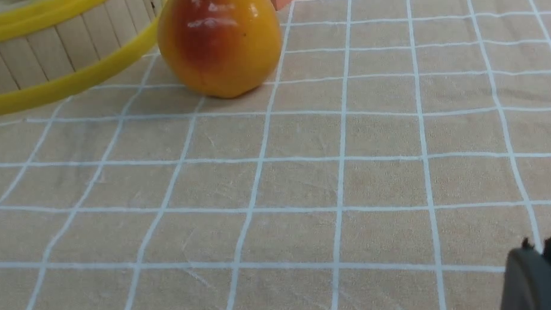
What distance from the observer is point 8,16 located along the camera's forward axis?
35.5 cm

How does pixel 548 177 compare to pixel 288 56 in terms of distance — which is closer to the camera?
pixel 548 177

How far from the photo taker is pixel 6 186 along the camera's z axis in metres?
0.339

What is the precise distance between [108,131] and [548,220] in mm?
270

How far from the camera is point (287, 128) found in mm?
343

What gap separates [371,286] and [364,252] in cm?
2.0

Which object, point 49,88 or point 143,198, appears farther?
point 49,88

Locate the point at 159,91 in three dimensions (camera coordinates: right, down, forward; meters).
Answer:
(-0.081, -0.045, 0.391)

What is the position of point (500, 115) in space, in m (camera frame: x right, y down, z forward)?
(0.138, -0.024, 0.324)

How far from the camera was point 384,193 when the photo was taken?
0.291 meters

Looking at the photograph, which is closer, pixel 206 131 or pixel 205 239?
pixel 205 239

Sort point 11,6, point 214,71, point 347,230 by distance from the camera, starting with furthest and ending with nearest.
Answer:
point 11,6 → point 214,71 → point 347,230

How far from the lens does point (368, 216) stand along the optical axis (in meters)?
0.281

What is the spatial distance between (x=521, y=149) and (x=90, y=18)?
0.288m

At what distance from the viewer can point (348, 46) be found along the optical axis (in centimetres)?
40.2

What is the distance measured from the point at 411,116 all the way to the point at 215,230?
141mm

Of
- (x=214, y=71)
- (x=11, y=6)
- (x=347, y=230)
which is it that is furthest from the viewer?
(x=11, y=6)

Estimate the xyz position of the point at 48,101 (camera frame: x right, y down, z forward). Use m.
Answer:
(-0.157, -0.038, 0.396)

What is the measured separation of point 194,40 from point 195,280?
14.2 centimetres

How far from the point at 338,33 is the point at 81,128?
197 millimetres

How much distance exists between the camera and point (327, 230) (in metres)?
0.278

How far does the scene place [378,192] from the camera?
293mm

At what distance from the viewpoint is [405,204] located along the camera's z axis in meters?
0.283
